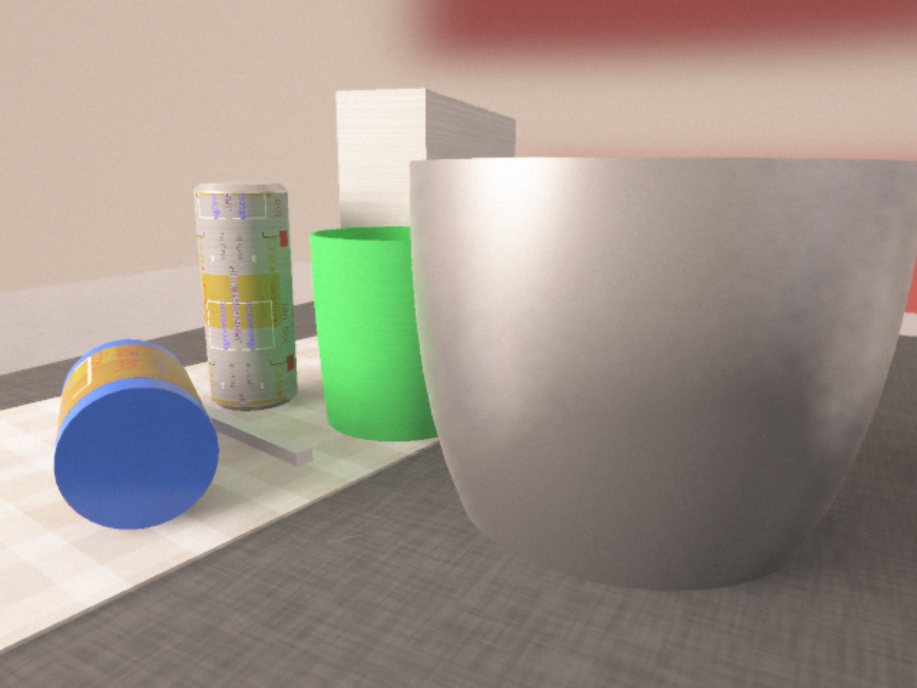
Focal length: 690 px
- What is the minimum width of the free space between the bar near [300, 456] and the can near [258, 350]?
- 9 mm
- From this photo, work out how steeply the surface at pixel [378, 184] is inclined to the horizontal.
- 90°
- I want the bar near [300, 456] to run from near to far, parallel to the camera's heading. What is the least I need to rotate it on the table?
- 49°
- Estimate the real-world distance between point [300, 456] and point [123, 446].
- 89 mm
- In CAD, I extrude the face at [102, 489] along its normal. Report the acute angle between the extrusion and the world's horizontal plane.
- 0°
